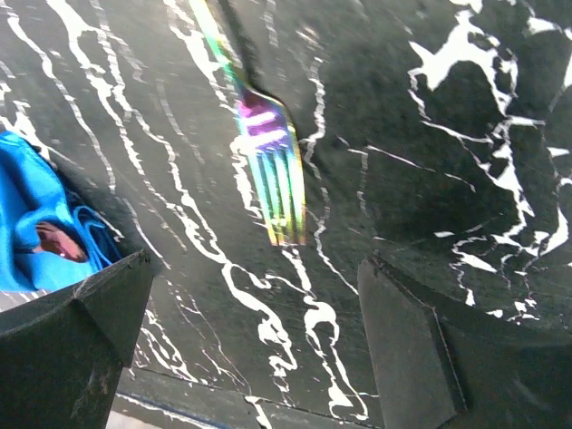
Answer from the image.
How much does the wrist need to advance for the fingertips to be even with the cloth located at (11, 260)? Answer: About 0.090 meters.
